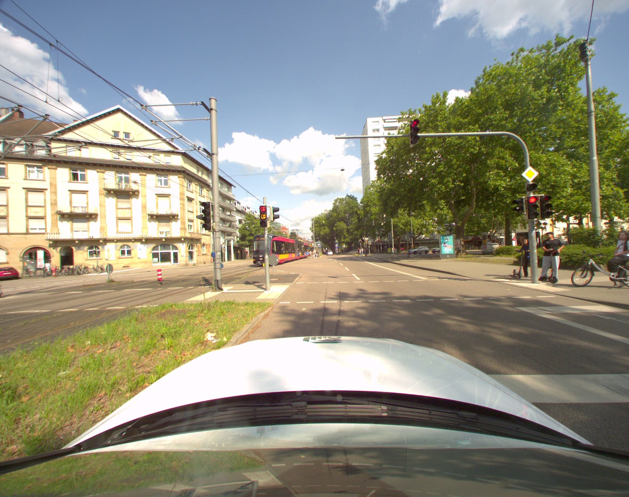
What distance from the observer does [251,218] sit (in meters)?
69.0

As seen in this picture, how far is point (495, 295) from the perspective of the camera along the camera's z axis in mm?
7010

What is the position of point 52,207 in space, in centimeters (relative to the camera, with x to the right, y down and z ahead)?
(-3642, -538, 3212)

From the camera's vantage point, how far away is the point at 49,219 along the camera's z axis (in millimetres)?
31983

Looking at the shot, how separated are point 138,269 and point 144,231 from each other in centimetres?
575

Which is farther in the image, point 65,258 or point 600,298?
point 65,258

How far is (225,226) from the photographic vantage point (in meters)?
53.8

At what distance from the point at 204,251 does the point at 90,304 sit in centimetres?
3976

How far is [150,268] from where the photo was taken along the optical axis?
34.8 metres

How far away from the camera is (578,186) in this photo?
76.9 ft

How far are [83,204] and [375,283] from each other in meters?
43.6

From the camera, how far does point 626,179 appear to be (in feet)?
101

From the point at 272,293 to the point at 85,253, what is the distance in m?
40.2

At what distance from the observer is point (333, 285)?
9.66m

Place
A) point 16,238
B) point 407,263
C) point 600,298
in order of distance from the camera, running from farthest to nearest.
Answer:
point 16,238 > point 407,263 > point 600,298

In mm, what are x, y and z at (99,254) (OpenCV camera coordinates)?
(-31573, 1122, 33849)

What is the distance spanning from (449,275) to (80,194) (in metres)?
46.7

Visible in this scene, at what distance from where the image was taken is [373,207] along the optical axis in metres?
60.5

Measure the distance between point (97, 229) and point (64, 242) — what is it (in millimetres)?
3897

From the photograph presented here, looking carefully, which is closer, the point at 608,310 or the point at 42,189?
the point at 608,310

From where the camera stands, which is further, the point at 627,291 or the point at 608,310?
the point at 627,291

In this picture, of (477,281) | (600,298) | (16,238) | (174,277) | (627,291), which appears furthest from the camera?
(16,238)

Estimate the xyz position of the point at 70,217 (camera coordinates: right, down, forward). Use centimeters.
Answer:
(-3457, -411, 3282)
